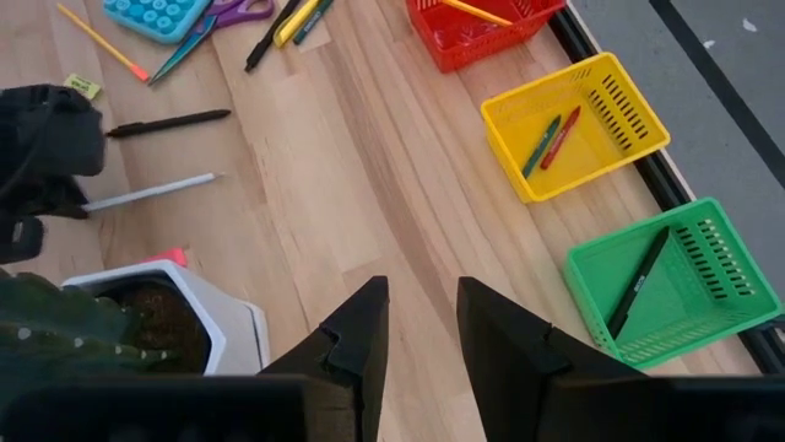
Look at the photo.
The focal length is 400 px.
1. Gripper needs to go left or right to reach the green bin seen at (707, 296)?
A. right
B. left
A.
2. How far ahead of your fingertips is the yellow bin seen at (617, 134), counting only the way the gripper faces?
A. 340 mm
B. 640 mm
A.
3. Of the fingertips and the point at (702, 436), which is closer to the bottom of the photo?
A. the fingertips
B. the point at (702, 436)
B.
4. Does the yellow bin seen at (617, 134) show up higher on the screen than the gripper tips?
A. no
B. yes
B.
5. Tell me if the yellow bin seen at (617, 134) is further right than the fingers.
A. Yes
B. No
A.
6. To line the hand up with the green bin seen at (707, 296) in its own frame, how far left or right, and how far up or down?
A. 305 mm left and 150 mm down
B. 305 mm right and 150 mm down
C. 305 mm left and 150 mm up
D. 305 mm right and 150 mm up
B.
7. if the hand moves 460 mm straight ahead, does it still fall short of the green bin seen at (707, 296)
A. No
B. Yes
A.
